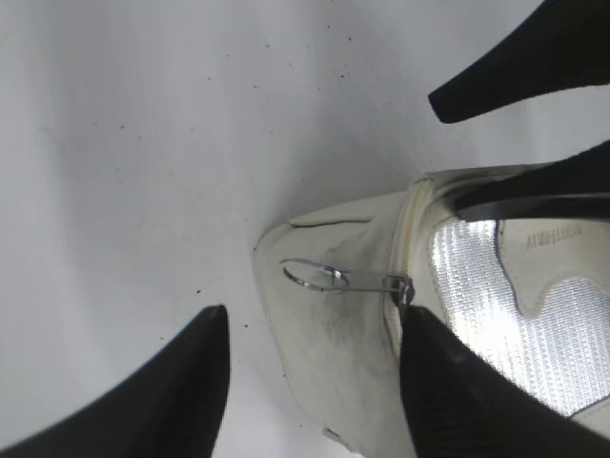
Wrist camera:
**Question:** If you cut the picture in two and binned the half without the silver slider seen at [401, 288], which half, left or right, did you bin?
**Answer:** left

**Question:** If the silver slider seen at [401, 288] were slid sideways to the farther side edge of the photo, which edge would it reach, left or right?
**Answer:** left

